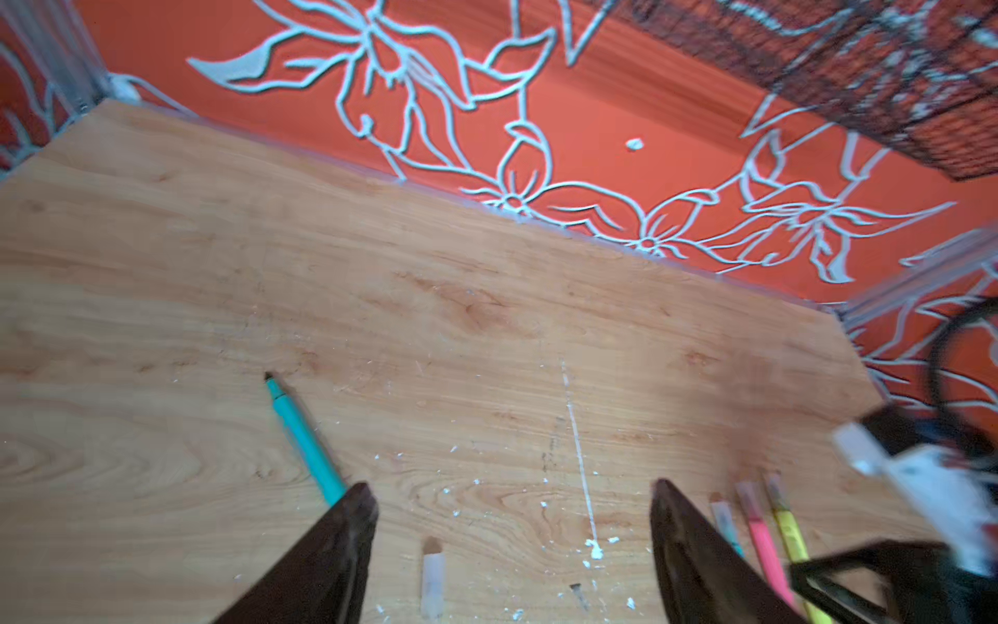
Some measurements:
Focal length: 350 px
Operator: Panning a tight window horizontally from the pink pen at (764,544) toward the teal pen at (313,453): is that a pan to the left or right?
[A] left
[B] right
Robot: [A] left
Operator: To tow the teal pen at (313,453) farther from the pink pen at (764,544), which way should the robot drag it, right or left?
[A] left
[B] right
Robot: [A] left
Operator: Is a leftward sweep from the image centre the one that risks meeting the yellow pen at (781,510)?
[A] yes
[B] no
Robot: [B] no
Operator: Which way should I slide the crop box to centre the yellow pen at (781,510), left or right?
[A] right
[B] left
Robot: [A] right
